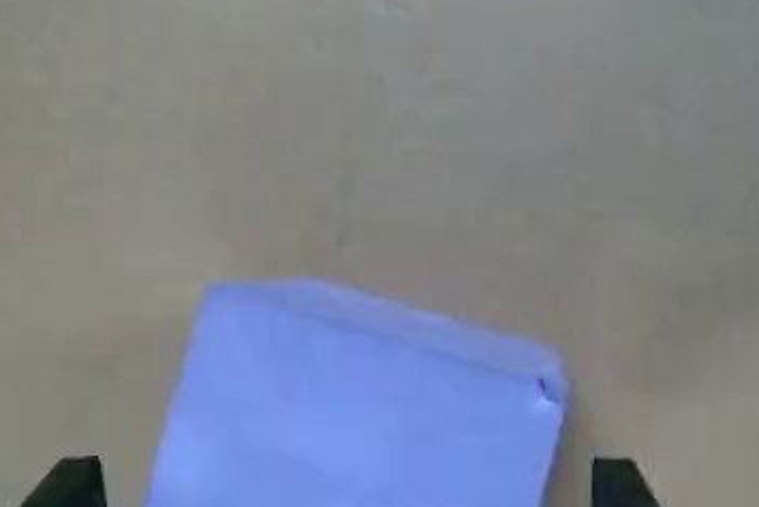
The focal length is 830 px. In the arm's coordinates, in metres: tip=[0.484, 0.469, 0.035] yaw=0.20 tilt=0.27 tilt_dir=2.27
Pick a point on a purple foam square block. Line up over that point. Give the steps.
Purple foam square block: pixel (358, 446)
Spot straight below the gripper: (355, 467)
Offset right in the image ≈ 0.006 m
Offset up in the image ≈ 0.009 m
Image right, in the arm's axes = (cos(yaw), sin(yaw)) = (cos(0.20), sin(0.20)) = (0.980, 0.199)
Image up, in the arm's axes = (-sin(yaw), cos(yaw)) = (-0.199, 0.980)
Move = offset right × image right + offset up × image up = 0.006 × (0.980, 0.199) + 0.009 × (-0.199, 0.980) = (0.004, 0.010) m
Target = tip + move = (0.484, 0.469) + (0.004, 0.010) = (0.488, 0.479) m
Distance to move = √(0.004² + 0.010²) = 0.011 m
Lined up before moving (within 0.02 m)? 0.011 < 0.02, so yes
